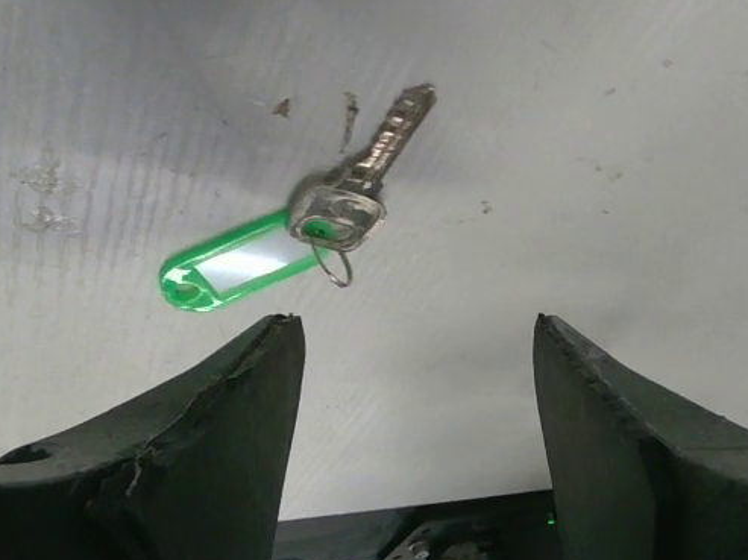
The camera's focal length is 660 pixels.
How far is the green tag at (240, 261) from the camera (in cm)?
16.4
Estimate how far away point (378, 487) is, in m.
0.318
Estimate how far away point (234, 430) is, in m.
0.095
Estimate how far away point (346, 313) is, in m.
0.196
